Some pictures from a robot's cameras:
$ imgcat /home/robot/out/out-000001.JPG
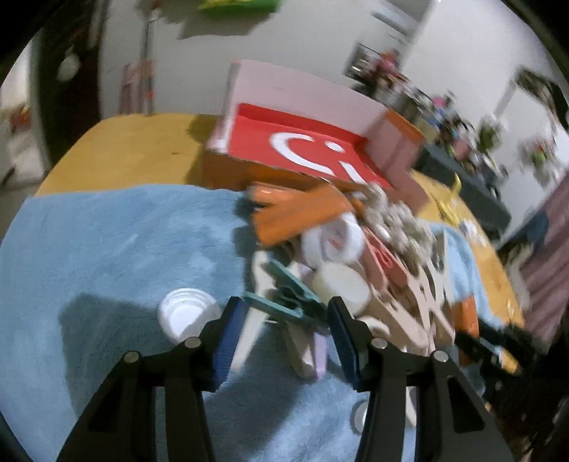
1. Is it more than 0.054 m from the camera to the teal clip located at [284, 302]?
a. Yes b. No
a
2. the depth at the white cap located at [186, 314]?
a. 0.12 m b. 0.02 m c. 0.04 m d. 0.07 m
a
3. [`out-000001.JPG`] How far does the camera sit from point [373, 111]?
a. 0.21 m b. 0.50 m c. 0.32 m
c
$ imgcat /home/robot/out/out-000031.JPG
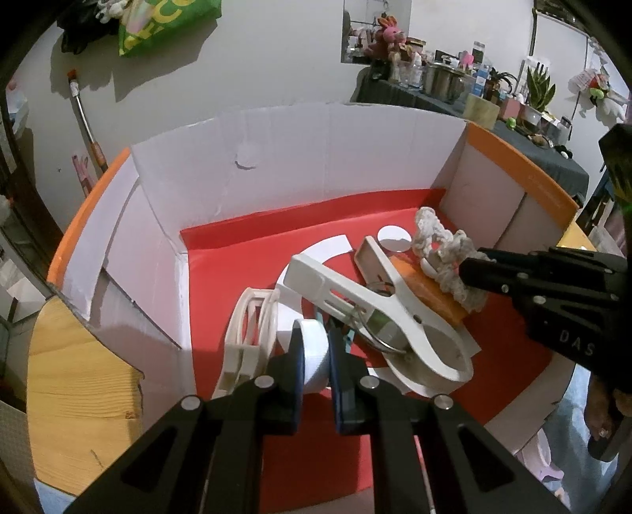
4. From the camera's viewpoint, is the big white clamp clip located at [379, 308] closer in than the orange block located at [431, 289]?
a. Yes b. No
a
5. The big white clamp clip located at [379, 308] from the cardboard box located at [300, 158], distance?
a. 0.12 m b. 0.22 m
a
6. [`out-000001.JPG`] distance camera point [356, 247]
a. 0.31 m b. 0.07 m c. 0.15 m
c
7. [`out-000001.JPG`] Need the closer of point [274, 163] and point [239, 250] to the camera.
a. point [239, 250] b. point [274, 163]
a
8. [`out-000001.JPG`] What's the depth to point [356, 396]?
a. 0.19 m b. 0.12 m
b
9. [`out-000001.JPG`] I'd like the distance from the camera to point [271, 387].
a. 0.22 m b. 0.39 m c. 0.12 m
c
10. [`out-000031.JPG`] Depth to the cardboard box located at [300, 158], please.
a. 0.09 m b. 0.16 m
b
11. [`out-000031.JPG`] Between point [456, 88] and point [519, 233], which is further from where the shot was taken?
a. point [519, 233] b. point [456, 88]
b
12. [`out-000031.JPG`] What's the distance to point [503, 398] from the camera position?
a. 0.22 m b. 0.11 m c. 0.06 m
b
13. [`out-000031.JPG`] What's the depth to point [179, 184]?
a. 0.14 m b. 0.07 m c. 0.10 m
a
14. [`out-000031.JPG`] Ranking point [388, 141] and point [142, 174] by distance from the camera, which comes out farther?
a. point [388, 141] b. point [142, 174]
a
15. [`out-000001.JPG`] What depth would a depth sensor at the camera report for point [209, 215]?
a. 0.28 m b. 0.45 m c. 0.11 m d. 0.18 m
d
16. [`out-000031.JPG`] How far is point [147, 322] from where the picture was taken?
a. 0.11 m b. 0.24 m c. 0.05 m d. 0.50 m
a
